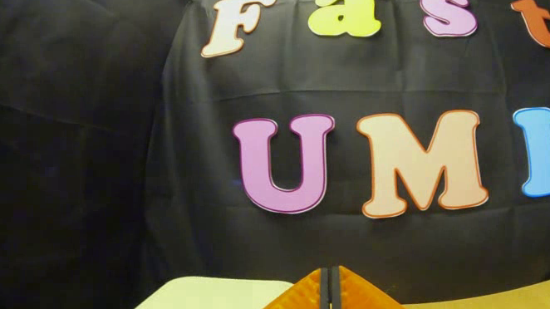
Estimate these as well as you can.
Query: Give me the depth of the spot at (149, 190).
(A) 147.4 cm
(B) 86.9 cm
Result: (B)
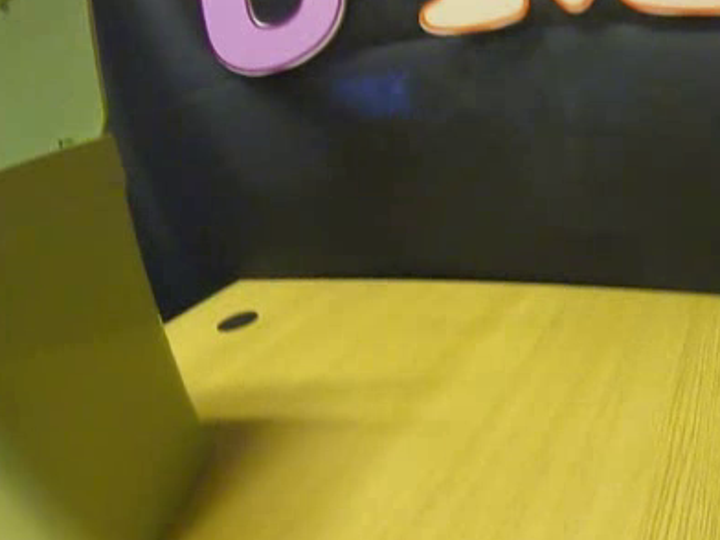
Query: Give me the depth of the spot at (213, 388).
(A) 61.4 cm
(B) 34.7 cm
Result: (A)
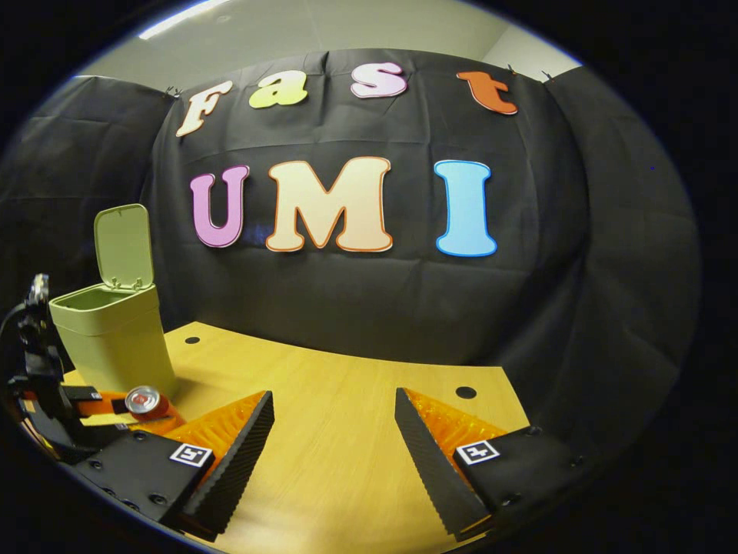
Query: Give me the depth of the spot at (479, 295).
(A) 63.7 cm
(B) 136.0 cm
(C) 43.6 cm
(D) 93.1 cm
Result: (A)
